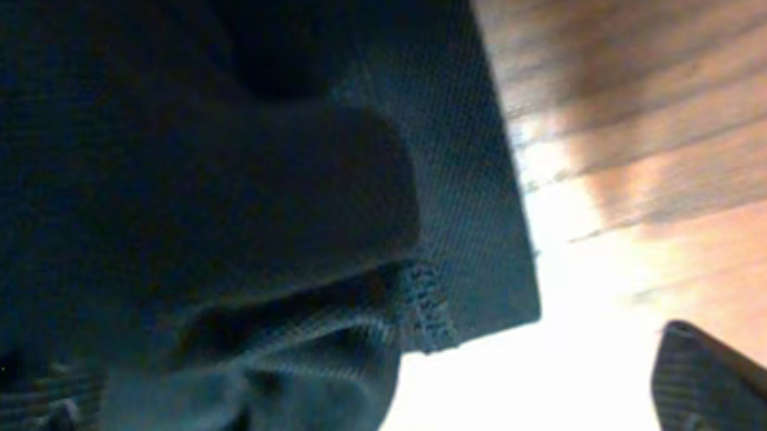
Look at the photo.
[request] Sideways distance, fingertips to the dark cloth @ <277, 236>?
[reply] left: 1.4 cm
